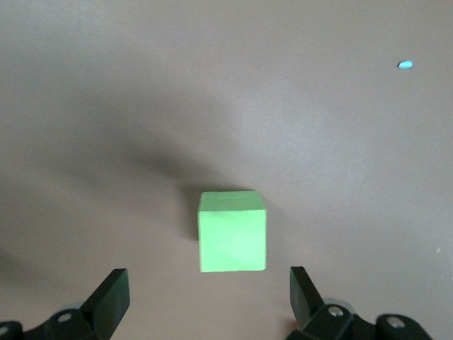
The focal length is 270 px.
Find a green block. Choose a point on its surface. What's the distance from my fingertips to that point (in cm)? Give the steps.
Where the fingertips would meet: at (210, 270), depth: about 16.4 cm
Green block: at (232, 231), depth: about 25.0 cm
Forward = object depth - fingertip depth = 25.0 - 16.4 = 8.6 cm
Right of the fingertips: about 1.5 cm
Down from the fingertips: about -0.5 cm
Distance = sqrt(forward^2 + right^2 + down^2) = sqrt(8.6^2 + 1.5^2 + (-0.5)^2) = 8.7 cm
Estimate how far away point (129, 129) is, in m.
0.28
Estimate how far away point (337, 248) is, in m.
0.32
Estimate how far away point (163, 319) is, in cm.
32.7
